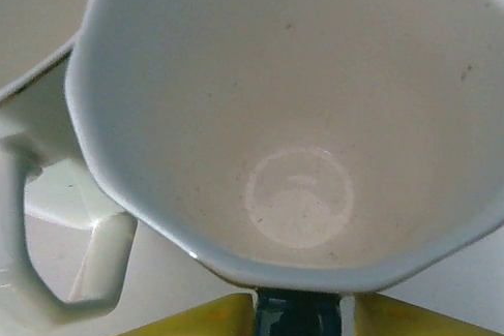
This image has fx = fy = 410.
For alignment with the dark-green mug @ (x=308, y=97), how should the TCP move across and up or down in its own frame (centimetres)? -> right: 0.1, then up: 3.6
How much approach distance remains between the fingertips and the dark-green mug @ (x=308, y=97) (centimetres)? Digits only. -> 5.1
